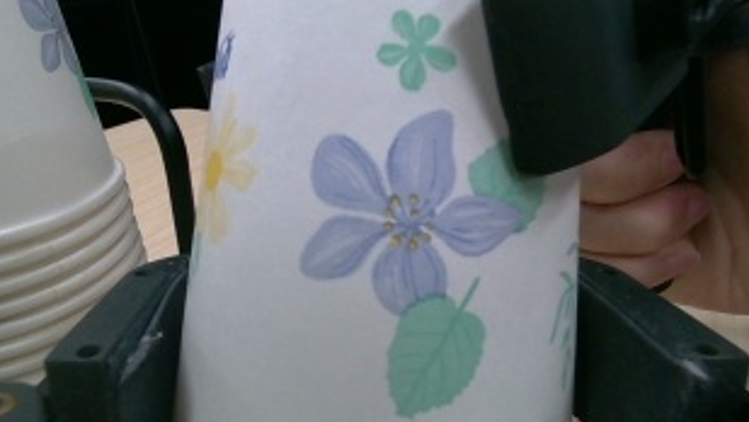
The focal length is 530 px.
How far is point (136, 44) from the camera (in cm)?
133.6
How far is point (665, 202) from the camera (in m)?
0.141
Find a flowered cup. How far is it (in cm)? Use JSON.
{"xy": [372, 415], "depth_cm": 6.0}
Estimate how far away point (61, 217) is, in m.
0.118
